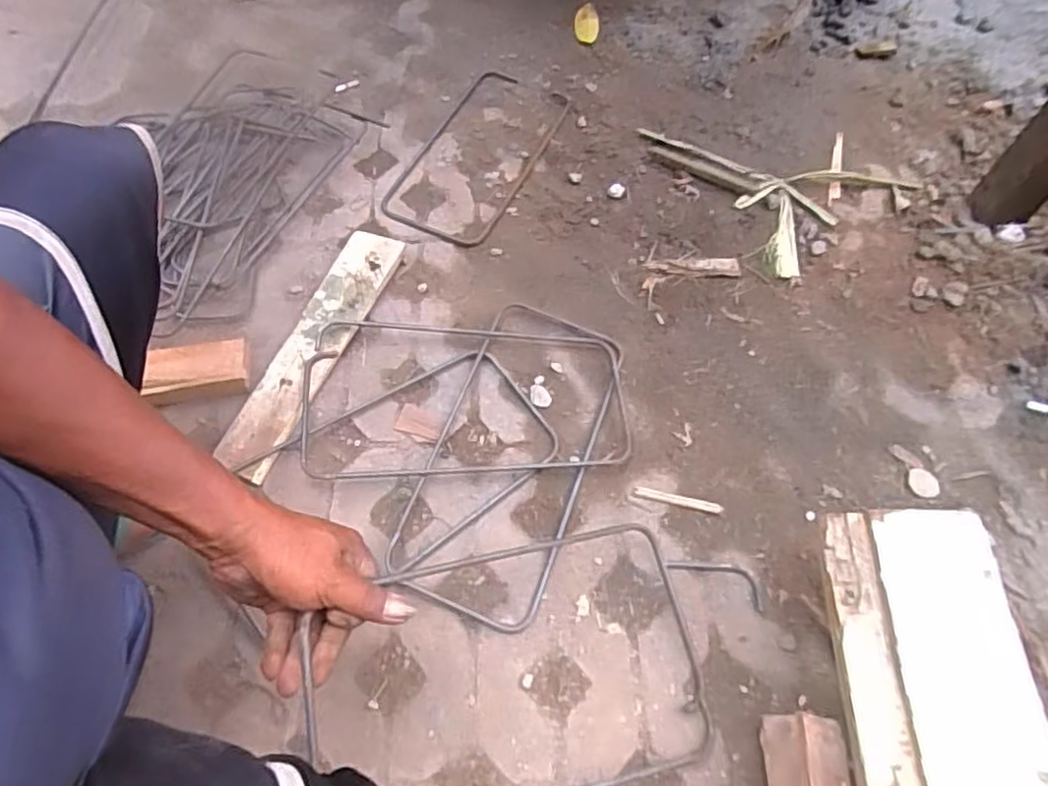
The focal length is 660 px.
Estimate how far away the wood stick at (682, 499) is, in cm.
68.6
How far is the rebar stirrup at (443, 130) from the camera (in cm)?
101.0
